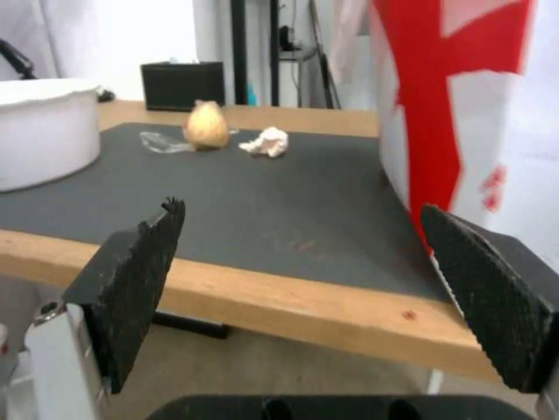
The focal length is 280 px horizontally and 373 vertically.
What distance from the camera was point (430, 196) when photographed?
231 millimetres

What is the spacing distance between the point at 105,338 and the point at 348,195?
1.137ft

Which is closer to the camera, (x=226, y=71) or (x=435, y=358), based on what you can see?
(x=435, y=358)

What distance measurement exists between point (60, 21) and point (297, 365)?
1.26m

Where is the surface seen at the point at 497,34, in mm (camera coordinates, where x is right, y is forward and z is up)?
(131, 171, 79)

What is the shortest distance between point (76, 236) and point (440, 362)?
379 millimetres

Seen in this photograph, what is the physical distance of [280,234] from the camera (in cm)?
31.8

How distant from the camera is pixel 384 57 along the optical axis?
0.26 meters

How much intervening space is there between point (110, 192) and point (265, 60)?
122.6cm

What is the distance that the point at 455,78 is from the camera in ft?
0.63

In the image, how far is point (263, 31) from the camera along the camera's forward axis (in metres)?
1.43

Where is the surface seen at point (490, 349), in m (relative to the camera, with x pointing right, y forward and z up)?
(0.064, 0.086, -0.032)

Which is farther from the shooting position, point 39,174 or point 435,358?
point 39,174

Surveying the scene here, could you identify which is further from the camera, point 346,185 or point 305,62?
point 305,62

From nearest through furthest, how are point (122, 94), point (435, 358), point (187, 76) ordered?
point (435, 358) < point (187, 76) < point (122, 94)

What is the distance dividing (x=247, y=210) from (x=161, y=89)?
0.59 metres

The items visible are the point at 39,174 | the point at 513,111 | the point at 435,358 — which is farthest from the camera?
the point at 39,174

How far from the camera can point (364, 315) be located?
0.23 metres

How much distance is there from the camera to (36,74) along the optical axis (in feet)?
3.15

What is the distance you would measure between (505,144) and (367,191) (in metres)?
0.22

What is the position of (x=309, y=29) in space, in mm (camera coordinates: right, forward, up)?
(250, 2583, 1226)

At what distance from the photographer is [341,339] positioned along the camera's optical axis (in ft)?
0.80

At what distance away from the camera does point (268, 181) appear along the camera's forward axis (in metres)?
0.43
